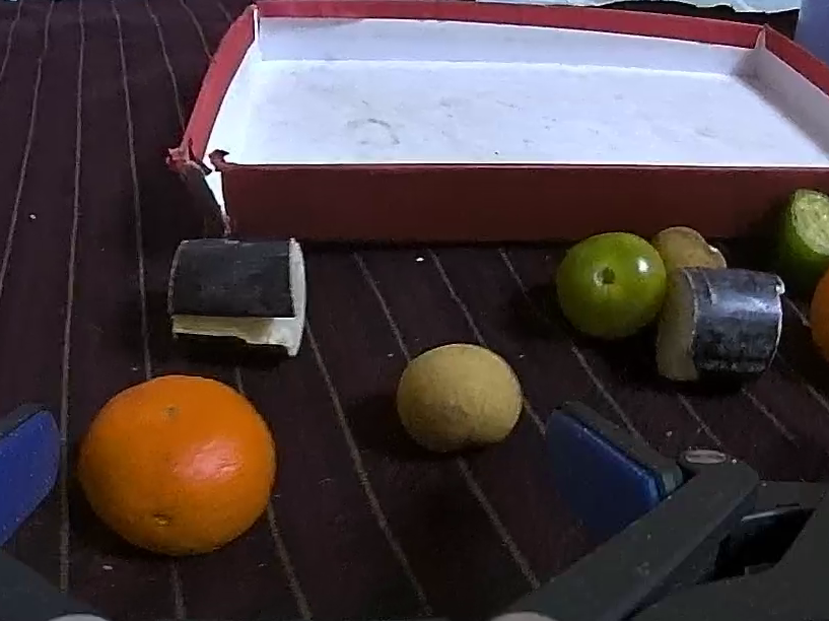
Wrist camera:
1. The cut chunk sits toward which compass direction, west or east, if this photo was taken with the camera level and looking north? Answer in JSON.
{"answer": "west"}
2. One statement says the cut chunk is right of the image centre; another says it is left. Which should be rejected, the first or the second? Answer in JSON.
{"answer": "the first"}
